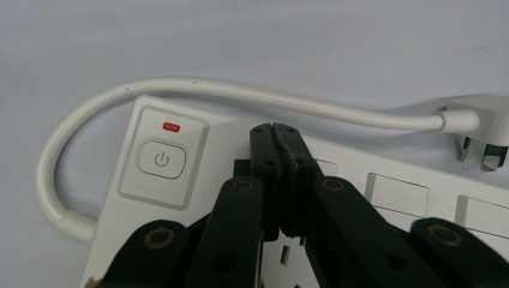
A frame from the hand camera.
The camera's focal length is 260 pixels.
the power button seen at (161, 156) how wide 1.8 cm
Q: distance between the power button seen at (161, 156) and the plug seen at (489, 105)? 15.7 cm
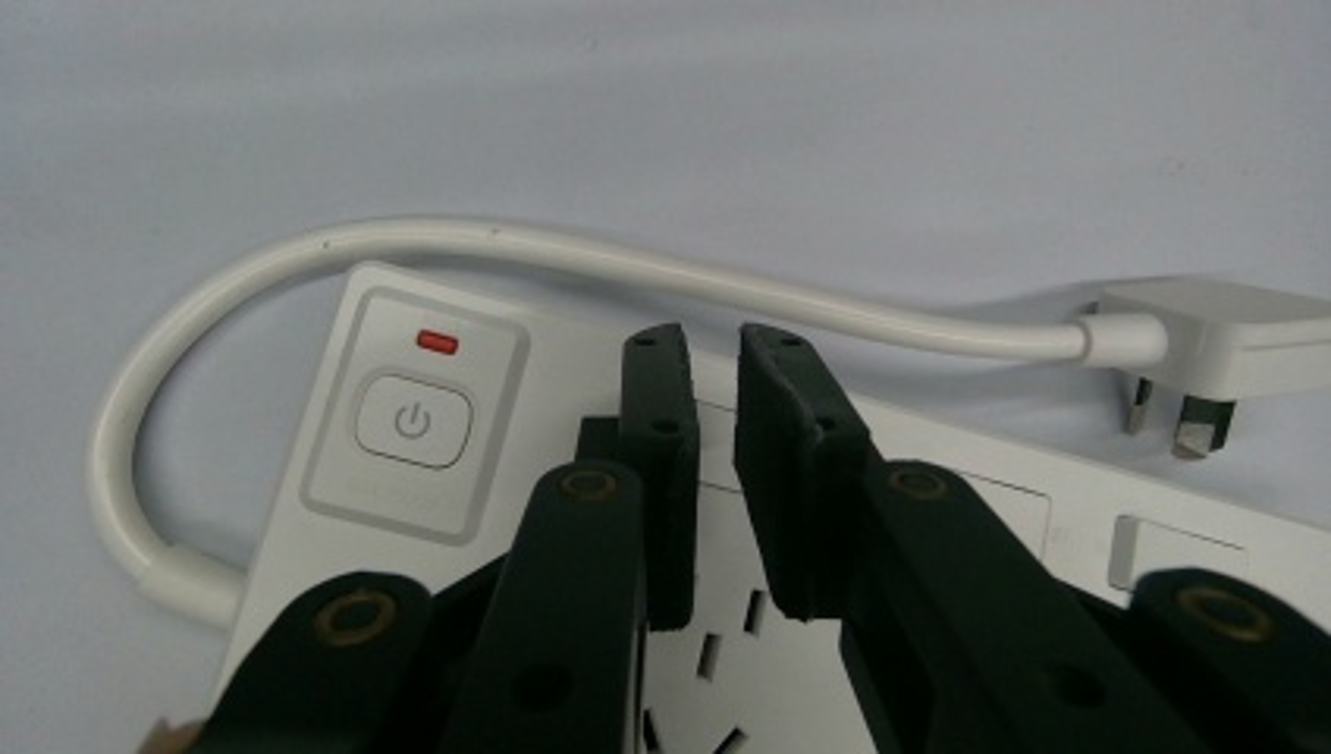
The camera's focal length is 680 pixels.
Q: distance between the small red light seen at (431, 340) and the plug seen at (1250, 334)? 15.1 cm
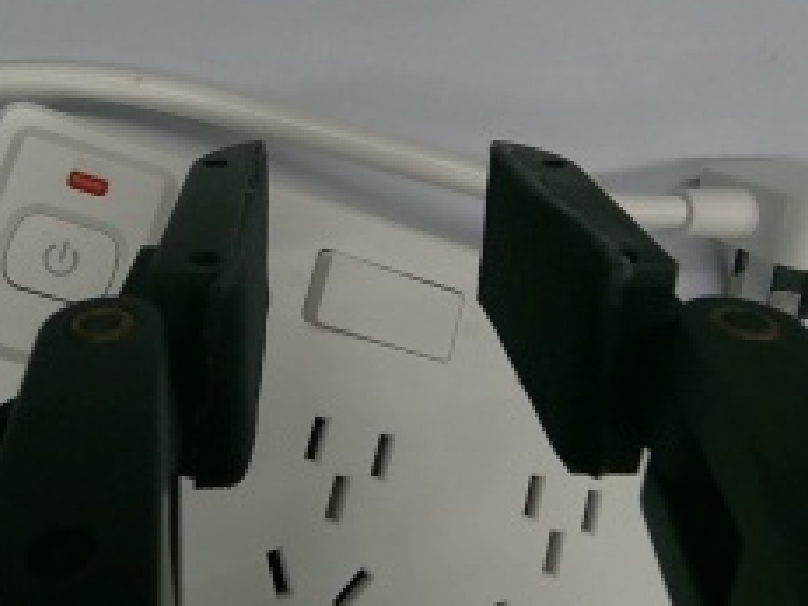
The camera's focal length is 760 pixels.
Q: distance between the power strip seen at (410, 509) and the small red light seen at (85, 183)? 8.2 cm
